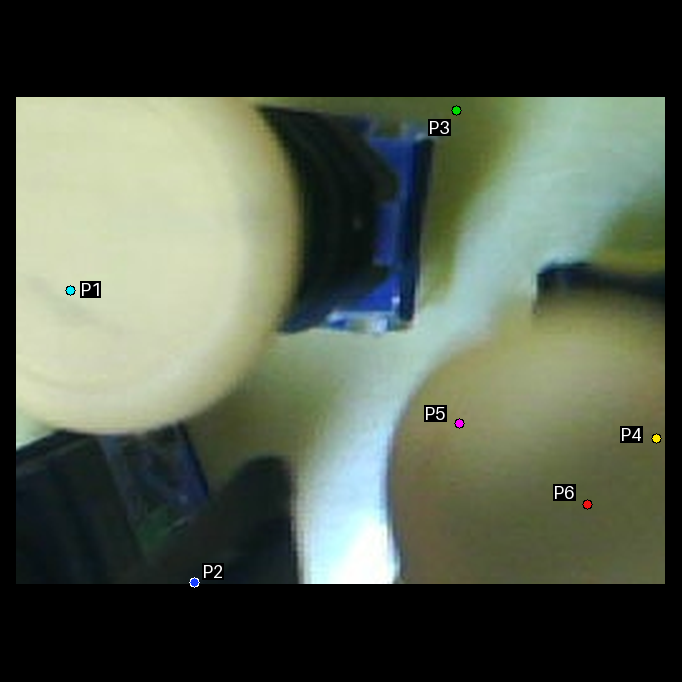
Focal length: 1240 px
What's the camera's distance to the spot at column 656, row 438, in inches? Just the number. 4.2
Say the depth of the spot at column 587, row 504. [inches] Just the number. 4.3
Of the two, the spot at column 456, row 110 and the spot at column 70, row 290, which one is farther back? spot at column 456, row 110
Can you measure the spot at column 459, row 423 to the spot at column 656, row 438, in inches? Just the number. 0.7
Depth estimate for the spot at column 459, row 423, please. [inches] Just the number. 4.4
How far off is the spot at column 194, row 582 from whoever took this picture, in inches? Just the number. 3.7
